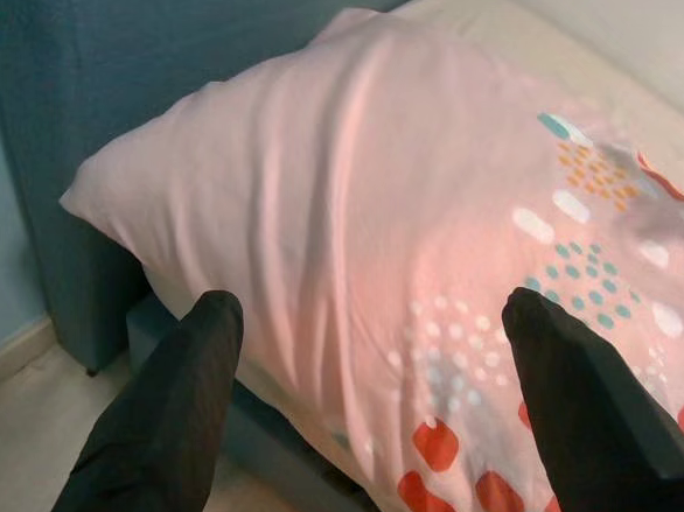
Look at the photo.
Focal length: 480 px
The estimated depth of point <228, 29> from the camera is 39.7 cm.
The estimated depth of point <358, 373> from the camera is 23.2 cm.
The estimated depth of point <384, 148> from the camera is 27.3 cm.
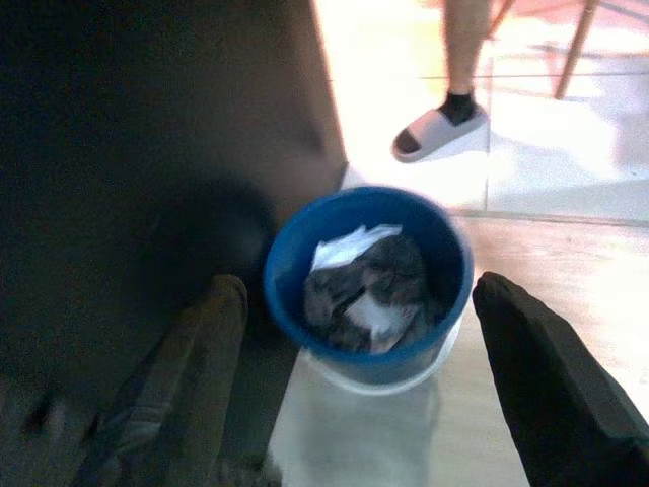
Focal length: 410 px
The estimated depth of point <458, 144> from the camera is 103.1 cm.
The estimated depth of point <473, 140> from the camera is 102.9 cm.
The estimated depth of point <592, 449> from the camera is 6.2 cm.
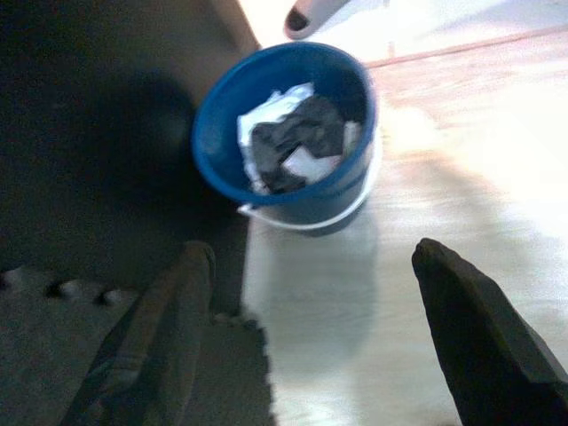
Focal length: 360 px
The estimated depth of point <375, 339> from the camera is 63.2 cm.
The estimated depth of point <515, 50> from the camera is 75.6 cm.
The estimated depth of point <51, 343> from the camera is 28.9 cm.
